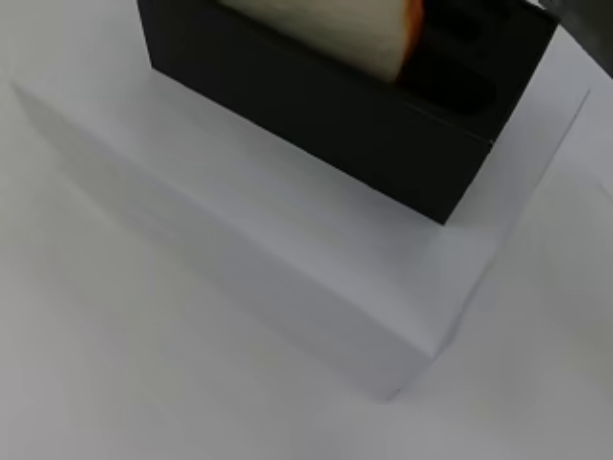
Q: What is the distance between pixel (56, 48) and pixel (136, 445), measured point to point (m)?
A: Straight line: 0.241 metres.
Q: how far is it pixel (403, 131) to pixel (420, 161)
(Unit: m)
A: They're about 0.020 metres apart.
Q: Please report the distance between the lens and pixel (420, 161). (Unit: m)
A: Maybe 0.287 metres.
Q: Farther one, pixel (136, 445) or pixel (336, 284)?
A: The more distant is pixel (136, 445).
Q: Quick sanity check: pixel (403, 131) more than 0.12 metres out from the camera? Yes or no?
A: Yes.
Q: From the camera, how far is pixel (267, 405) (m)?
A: That's 0.366 metres.
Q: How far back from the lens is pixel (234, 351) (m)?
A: That's 0.379 metres.
